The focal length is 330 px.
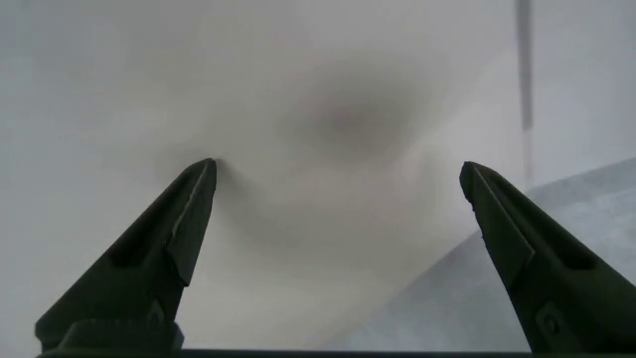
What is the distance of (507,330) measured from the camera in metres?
0.470
